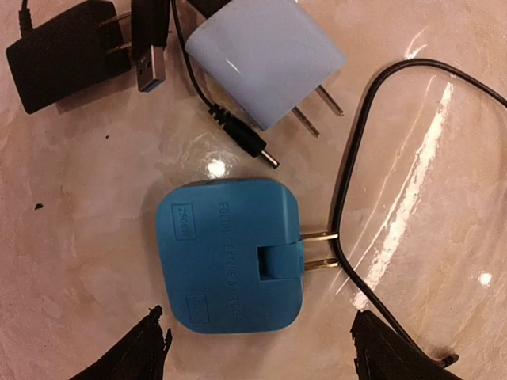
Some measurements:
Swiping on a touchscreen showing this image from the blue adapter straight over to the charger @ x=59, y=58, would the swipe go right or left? left
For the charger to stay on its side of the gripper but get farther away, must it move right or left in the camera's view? left
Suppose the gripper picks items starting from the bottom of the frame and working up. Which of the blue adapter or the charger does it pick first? the blue adapter
